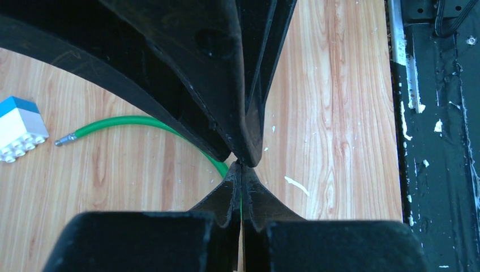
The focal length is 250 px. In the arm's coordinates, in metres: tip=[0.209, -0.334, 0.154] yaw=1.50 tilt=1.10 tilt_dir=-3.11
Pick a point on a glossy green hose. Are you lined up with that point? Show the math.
Glossy green hose: at (124, 120)
Going straight down, the gripper lands at: (242, 166)
Error right in the picture ≈ -0.176 m
Error up in the picture ≈ 0.070 m
Picture right, in the arm's axes = (cos(yaw), sin(yaw)) = (cos(1.50), sin(1.50)) = (0.071, 0.997)
Picture up, in the arm's axes = (-sin(yaw), cos(yaw)) = (-0.997, 0.071)
Move = error right × picture right + error up × picture up = -0.176 × (0.071, 0.997) + 0.070 × (-0.997, 0.071) = (-0.082, -0.171) m
New position = tip + move = (0.209, -0.334) + (-0.082, -0.171) = (0.127, -0.505) m
Length of the move = √((-0.082)² + (-0.171)²) = 0.190 m
Lined up (within 0.02 m)? 0.190 ≥ 0.02, so no
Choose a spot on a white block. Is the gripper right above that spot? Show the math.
White block: at (24, 133)
Going straight down, the gripper lands at: (242, 166)
Error right in the picture ≈ -0.295 m
Error up in the picture ≈ 0.050 m
Picture right, in the arm's axes = (cos(yaw), sin(yaw)) = (cos(1.50), sin(1.50)) = (0.071, 0.997)
Picture up, in the arm's axes = (-sin(yaw), cos(yaw)) = (-0.997, 0.071)
Move = error right × picture right + error up × picture up = -0.295 × (0.071, 0.997) + 0.050 × (-0.997, 0.071) = (-0.071, -0.291) m
New position = tip + move = (0.209, -0.334) + (-0.071, -0.291) = (0.138, -0.625) m
Length of the move = √((-0.071)² + (-0.291)²) = 0.300 m
Lined up (within 0.02 m)? 0.300 ≥ 0.02, so no
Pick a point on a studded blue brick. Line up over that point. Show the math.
Studded blue brick: at (12, 103)
Going straight down, the gripper lands at: (242, 166)
Error right in the picture ≈ -0.318 m
Error up in the picture ≈ 0.089 m
Picture right, in the arm's axes = (cos(yaw), sin(yaw)) = (cos(1.50), sin(1.50)) = (0.071, 0.997)
Picture up, in the arm's axes = (-sin(yaw), cos(yaw)) = (-0.997, 0.071)
Move = error right × picture right + error up × picture up = -0.318 × (0.071, 0.997) + 0.089 × (-0.997, 0.071) = (-0.111, -0.311) m
New position = tip + move = (0.209, -0.334) + (-0.111, -0.311) = (0.098, -0.645) m
Length of the move = √((-0.111)² + (-0.311)²) = 0.330 m
Lined up already (within 0.02 m)? 0.330 ≥ 0.02, so no
